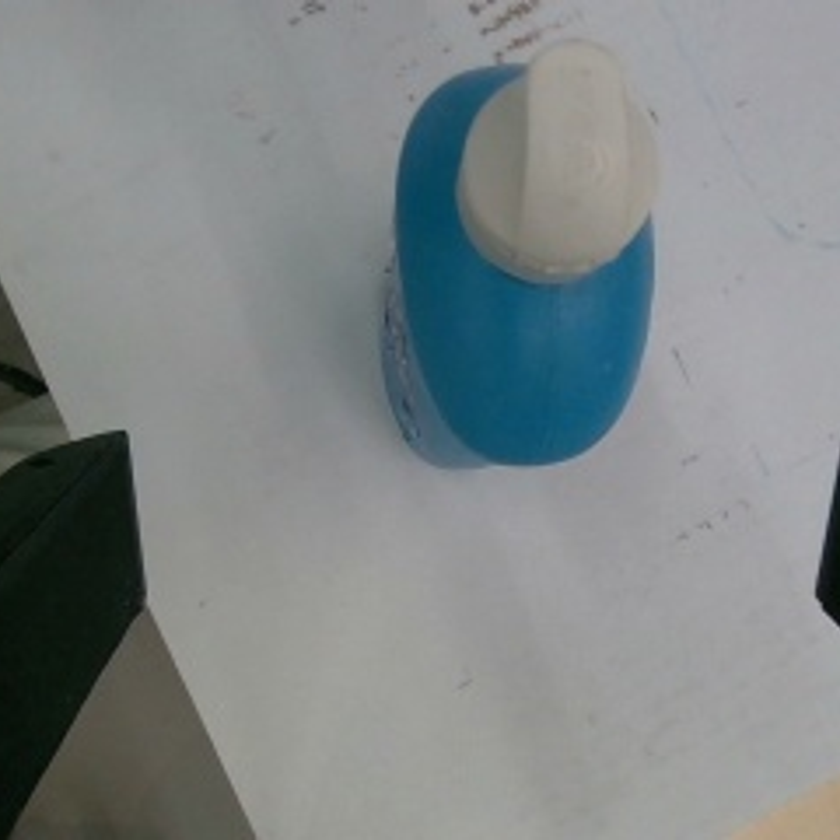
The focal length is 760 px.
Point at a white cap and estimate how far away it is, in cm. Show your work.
Position in the image: (554, 183)
Endpoints: (462, 216), (644, 119)
Apparent size = √((644 - 462)² + (216 - 119)²) = 206 px
Physical size ≈ 3.2 cm
Distance from the camera = focal length · physical size / apparent size = 760 · 3.2 / 206 = 11.8 cm
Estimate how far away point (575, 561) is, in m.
0.312
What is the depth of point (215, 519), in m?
0.305
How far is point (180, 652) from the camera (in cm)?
30.1
